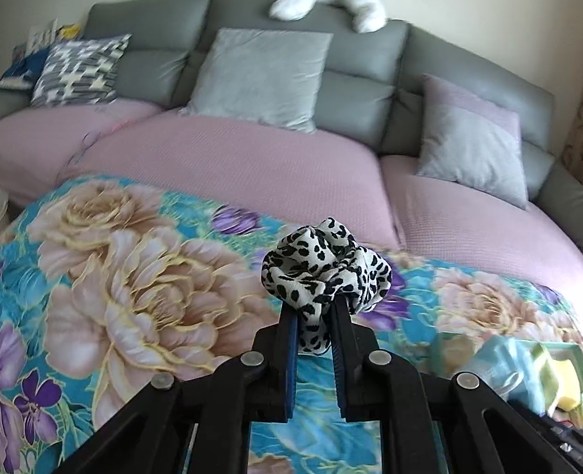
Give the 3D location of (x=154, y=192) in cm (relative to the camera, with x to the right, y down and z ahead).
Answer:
(-22.4, -7.1, 43.2)

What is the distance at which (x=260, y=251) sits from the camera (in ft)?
1.226

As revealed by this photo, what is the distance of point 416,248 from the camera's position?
0.496m

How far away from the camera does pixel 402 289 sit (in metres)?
0.359

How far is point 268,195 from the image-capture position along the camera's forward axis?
1.618 ft

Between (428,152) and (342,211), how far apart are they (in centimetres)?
41.5

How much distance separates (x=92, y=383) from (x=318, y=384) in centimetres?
21.3

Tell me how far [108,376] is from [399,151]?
38.37 inches

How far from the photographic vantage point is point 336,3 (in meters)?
0.809

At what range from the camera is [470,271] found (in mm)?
421

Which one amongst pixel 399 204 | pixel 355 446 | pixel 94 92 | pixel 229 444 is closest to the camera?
pixel 229 444

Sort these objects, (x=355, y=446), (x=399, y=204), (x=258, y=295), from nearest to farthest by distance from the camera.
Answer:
(x=355, y=446)
(x=258, y=295)
(x=399, y=204)

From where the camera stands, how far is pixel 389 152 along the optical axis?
92.0 centimetres

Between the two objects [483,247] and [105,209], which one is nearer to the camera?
[105,209]

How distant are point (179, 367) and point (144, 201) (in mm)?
277

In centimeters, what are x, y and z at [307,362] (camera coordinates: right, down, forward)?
(1.4, 12.1, 26.1)

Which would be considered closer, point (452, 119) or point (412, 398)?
point (412, 398)

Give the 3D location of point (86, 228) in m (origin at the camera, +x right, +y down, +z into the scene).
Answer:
(-0.285, -0.010, 0.327)

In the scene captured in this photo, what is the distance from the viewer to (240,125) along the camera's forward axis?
716 mm

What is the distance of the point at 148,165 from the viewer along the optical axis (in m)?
0.508

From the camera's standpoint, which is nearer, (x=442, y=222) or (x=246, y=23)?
(x=442, y=222)

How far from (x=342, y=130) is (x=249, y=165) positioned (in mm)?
458

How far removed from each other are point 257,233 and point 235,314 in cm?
13.8
